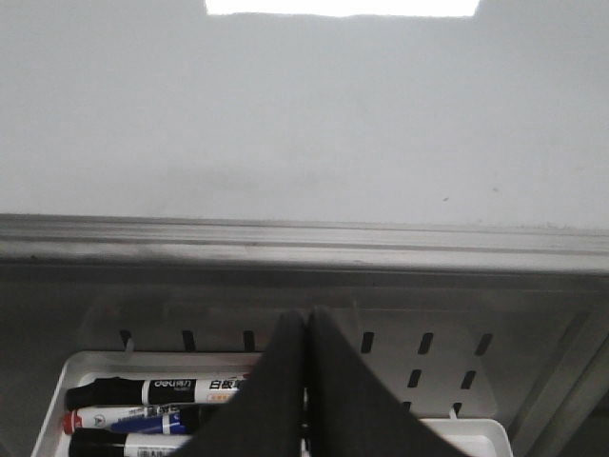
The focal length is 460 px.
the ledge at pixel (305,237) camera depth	20 centimeters.
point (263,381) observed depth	8 centimeters.
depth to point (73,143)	20 centimeters.
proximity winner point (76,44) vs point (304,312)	Point (76,44).
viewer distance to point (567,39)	21 centimeters.
